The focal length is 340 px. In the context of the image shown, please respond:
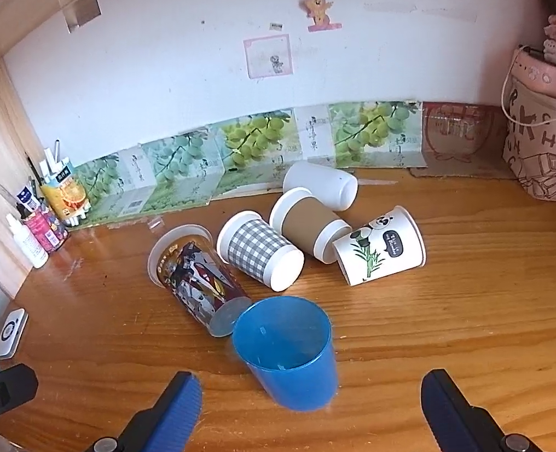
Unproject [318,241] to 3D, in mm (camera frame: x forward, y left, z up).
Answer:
(368, -44, -16)

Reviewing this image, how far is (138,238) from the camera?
21.29 inches

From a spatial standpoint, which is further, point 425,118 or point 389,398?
point 425,118

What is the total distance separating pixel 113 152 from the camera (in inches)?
25.10

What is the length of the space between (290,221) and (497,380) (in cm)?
28.0

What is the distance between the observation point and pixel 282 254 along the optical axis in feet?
1.156

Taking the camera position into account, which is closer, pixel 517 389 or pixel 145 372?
pixel 517 389

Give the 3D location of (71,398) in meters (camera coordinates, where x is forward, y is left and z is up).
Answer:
(0.322, 0.265, -0.197)

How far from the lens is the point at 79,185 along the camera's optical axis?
2.077 ft

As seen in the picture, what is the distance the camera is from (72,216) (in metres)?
0.630

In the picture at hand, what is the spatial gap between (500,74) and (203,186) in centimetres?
55.7

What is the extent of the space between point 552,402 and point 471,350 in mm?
102

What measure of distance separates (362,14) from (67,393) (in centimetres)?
65.7

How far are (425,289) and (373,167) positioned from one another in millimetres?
264

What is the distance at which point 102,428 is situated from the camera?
0.285 meters

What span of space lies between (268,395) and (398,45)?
0.507 m

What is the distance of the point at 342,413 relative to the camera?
25.5cm

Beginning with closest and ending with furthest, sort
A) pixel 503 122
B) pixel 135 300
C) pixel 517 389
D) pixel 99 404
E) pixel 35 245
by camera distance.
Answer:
pixel 517 389 < pixel 99 404 < pixel 135 300 < pixel 503 122 < pixel 35 245

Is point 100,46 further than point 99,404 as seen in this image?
Yes

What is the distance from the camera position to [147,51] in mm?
498

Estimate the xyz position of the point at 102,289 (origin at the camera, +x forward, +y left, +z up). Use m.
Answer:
(0.465, 0.272, -0.086)

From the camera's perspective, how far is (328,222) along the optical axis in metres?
0.373

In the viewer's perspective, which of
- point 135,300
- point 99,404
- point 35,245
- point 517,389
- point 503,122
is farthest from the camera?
point 35,245
